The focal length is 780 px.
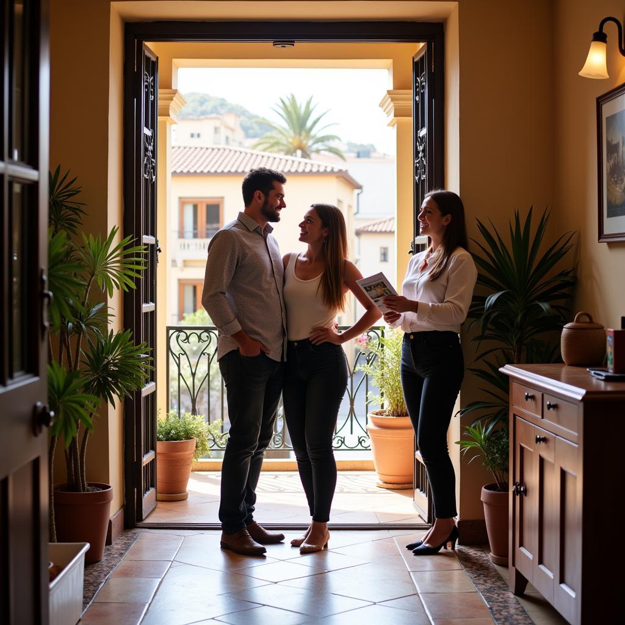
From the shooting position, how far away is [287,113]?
29938 millimetres

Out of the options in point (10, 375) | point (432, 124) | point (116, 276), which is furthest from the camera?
point (432, 124)

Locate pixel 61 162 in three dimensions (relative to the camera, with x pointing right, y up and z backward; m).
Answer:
(-1.28, 0.76, -3.97)

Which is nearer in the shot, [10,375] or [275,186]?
[10,375]

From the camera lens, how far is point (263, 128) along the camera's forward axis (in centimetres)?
4141

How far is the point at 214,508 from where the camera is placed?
4.71 metres

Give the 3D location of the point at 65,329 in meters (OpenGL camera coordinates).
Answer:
(-1.12, -0.08, -3.54)

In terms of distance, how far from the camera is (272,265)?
3.77 metres

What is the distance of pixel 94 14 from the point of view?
13.1 feet

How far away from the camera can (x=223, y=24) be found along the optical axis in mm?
4258

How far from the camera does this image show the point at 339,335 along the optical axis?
12.6 feet

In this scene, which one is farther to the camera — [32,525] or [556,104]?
[556,104]

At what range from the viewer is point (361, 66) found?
6.06 metres

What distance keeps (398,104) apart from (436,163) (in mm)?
1778

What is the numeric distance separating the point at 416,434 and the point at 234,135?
3581 centimetres

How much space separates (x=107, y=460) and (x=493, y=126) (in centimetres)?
262

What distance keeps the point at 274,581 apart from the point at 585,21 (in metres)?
2.90

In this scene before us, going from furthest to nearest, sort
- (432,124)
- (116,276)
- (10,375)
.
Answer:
1. (432,124)
2. (116,276)
3. (10,375)

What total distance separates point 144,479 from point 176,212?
77.2 feet

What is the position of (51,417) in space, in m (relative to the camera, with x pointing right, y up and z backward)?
(-0.74, -0.30, -2.21)

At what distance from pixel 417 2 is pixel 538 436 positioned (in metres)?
2.36

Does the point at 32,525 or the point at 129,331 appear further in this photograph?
the point at 129,331

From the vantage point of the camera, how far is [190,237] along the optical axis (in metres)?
27.8
